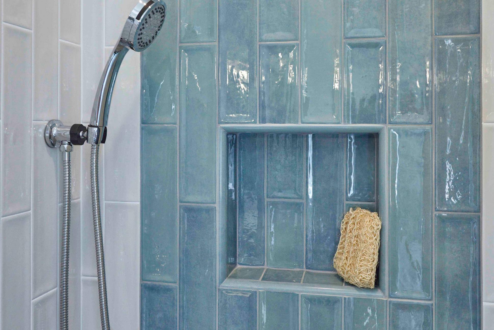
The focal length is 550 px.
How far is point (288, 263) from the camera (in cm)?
109.7
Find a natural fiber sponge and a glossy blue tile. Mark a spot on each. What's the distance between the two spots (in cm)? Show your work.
Natural fiber sponge: pixel (358, 248), depth ≈ 98.9 cm
Glossy blue tile: pixel (457, 124), depth ≈ 94.2 cm
Gap in the image plane ≈ 27.1 cm
Depth gap = 98.9 - 94.2 = 4.7 cm
Total distance = √(gap in the image plane² + depth gap²) = √(27.1² + 4.7²) = 27.5 cm
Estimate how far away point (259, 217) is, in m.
1.104
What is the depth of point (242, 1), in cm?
100.4
